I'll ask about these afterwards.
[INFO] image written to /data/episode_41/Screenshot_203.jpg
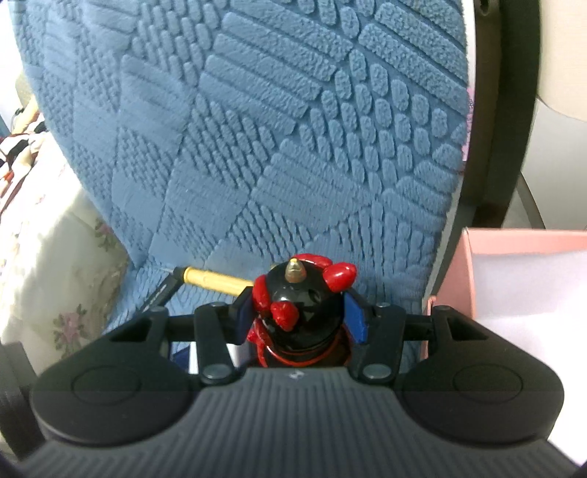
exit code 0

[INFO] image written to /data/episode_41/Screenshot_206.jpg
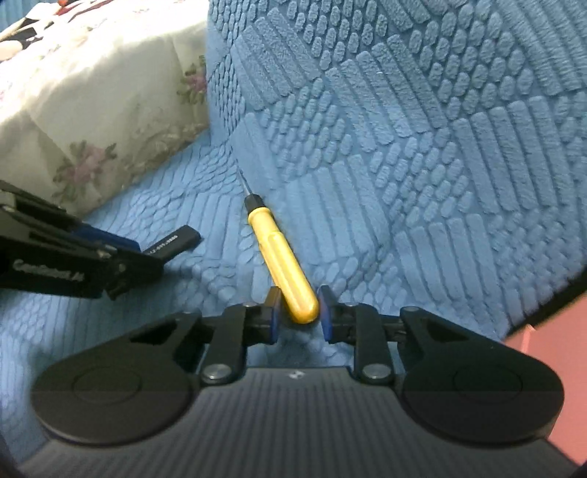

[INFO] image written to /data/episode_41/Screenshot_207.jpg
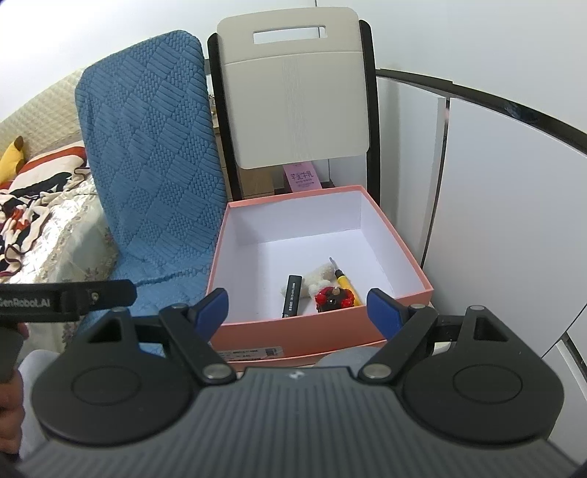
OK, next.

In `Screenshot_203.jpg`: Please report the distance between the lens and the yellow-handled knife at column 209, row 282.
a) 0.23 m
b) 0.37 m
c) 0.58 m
a)

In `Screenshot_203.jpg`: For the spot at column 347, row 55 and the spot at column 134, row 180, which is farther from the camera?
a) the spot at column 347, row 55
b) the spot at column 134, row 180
b)

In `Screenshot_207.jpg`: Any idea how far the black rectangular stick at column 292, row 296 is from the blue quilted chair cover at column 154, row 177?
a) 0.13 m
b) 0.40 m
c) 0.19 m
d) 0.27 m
b)

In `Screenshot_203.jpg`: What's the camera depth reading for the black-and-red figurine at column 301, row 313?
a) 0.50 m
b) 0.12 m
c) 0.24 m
b)

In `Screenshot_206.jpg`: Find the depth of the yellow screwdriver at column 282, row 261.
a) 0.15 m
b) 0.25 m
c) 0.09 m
a)

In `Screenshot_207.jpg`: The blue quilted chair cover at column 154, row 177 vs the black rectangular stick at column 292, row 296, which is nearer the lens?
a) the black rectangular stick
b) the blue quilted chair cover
a)

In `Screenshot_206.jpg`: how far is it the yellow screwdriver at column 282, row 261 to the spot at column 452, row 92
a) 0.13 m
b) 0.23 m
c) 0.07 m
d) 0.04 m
a)

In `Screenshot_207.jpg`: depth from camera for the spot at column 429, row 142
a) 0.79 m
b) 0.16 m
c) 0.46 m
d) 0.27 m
c)

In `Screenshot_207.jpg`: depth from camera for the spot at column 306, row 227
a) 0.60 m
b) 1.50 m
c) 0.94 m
a)

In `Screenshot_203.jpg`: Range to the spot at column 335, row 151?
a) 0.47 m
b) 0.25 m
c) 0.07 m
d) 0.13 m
d)

